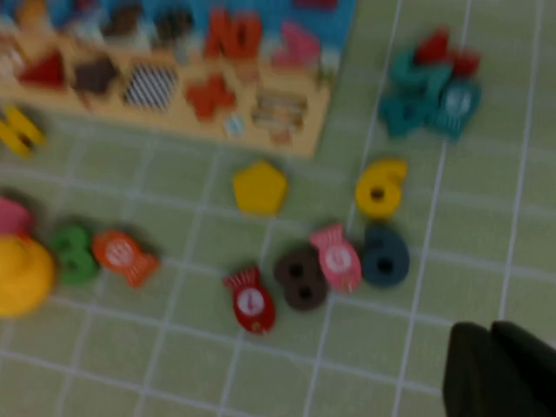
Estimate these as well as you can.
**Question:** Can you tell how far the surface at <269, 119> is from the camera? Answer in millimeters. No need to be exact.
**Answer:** Roughly 373 millimetres.

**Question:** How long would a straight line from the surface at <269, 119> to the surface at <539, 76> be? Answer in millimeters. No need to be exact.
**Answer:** It comes to 201 millimetres.

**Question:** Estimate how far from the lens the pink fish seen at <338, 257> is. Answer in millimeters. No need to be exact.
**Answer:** Roughly 341 millimetres.

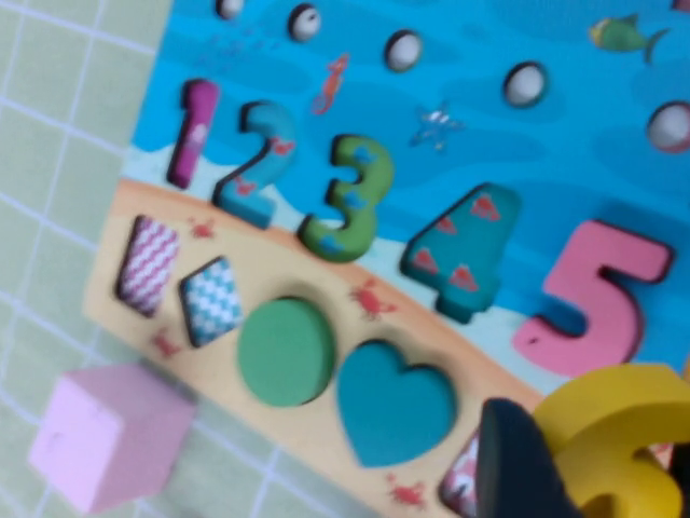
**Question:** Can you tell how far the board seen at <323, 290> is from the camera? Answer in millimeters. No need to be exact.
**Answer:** Roughly 201 millimetres.

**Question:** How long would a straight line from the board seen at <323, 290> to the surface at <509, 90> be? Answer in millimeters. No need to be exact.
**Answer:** It comes to 79 millimetres.

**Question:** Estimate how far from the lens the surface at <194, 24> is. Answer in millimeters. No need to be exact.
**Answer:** Roughly 224 millimetres.

